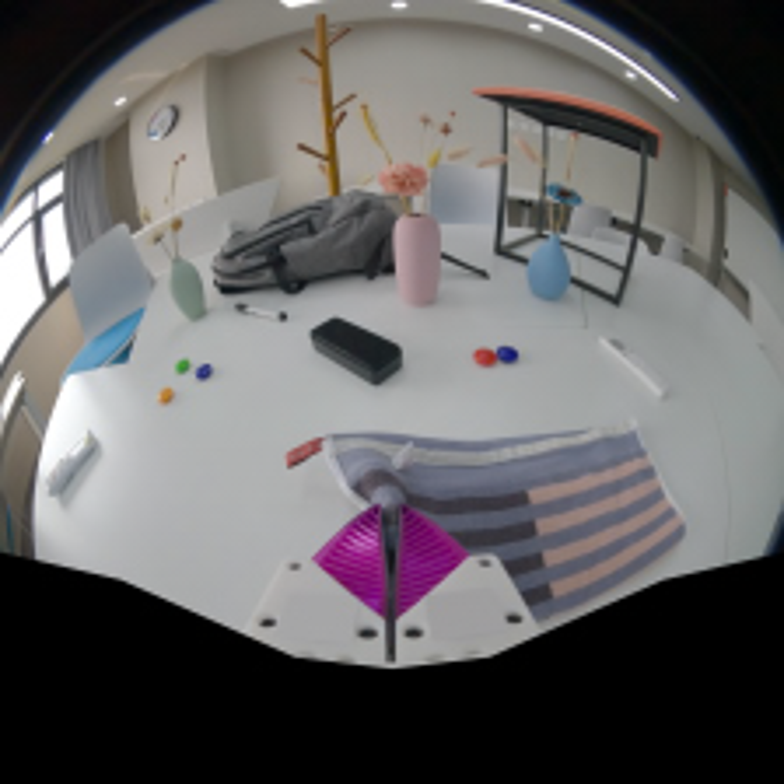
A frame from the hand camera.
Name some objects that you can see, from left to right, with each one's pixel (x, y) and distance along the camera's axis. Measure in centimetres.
green vase: [187, 292], 49.5 cm
white chair: [204, 229], 118.0 cm
gray backpack: [348, 232], 54.6 cm
pink vase: [414, 236], 42.1 cm
white chair: [460, 194], 123.6 cm
small colored candy: [484, 355], 38.3 cm
small colored candy: [505, 355], 38.4 cm
blue vase: [547, 267], 47.3 cm
white chair: [582, 222], 169.5 cm
white chair: [614, 236], 92.9 cm

